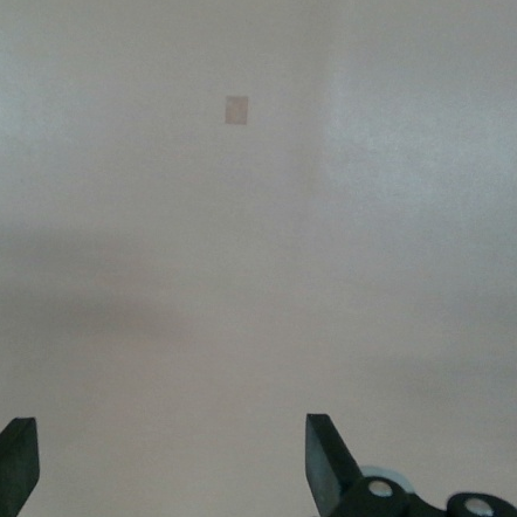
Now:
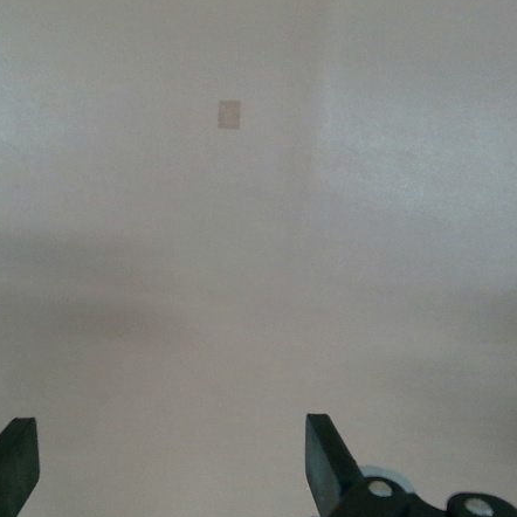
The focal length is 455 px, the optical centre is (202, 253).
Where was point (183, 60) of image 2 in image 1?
[190, 54]
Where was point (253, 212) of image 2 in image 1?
[259, 209]
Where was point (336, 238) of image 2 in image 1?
[343, 236]
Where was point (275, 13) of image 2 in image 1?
[284, 8]
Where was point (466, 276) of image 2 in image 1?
[473, 276]
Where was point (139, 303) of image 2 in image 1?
[144, 300]
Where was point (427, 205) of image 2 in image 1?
[435, 203]
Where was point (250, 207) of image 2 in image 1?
[257, 204]
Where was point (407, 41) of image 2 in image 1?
[418, 37]
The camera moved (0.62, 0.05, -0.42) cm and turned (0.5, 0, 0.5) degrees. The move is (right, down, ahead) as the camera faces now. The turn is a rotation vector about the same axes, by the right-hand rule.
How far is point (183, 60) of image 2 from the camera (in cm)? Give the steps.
Match in image 1: (190, 54)
Lens distortion: small
Without the rotation = (190, 54) rotated by (-0.5, 0, -0.5) degrees = (188, 59)
Disparity in x = 188 - 183 = 5 px, too small to triangulate
Depth by eye ≈ 48.9 cm
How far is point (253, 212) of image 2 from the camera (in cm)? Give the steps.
Match in image 1: (259, 209)
Lens distortion: small
Without the rotation = (259, 209) rotated by (-0.5, 0, -0.5) degrees = (259, 213)
Disparity in x = 259 - 253 = 6 px, too small to triangulate
Depth by eye ≈ 50.5 cm
